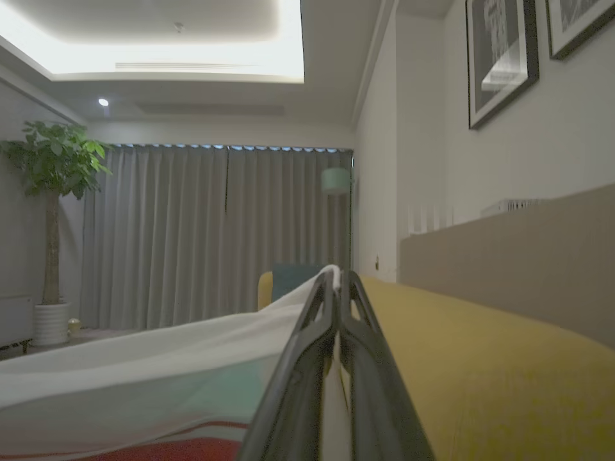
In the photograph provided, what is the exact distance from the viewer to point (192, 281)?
11.638 ft

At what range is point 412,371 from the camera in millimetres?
425

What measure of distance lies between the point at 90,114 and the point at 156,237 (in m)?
1.560

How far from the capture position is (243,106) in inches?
136.74

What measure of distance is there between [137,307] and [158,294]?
0.865ft

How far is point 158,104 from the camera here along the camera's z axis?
3499 mm

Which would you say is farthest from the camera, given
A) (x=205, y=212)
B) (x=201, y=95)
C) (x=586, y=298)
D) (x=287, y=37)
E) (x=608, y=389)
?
(x=205, y=212)

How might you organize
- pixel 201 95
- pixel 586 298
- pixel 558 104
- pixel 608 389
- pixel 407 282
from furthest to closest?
pixel 201 95 → pixel 407 282 → pixel 558 104 → pixel 586 298 → pixel 608 389

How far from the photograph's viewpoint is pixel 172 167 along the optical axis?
3727mm

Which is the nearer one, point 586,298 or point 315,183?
point 586,298

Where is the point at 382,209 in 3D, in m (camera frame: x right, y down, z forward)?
(0.486, -0.133, 2.019)

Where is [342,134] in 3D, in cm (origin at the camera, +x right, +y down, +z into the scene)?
(40.7, -109.3, 370.3)

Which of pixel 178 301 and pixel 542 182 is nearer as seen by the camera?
pixel 542 182

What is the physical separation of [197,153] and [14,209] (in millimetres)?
1700

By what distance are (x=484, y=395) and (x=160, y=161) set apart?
3.993 meters

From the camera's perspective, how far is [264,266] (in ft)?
11.635

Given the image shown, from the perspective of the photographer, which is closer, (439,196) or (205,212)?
(439,196)

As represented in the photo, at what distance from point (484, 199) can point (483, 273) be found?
1.937 feet

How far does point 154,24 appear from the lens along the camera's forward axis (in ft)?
8.482

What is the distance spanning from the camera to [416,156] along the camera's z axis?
169.9 cm

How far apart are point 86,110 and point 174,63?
1.403 meters

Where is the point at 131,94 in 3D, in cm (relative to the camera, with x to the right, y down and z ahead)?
(-172.3, -133.0, 333.1)

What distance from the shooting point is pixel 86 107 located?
3.618 meters
